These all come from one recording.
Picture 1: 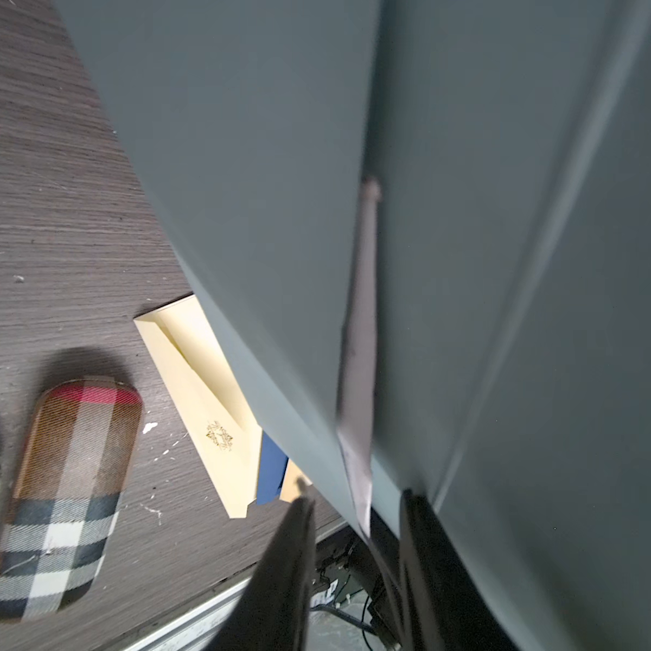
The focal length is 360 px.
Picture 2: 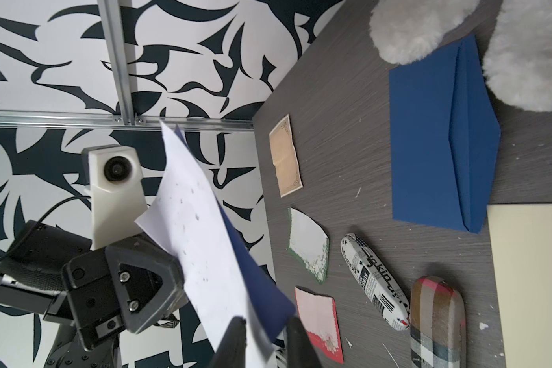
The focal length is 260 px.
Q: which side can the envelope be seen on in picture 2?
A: right
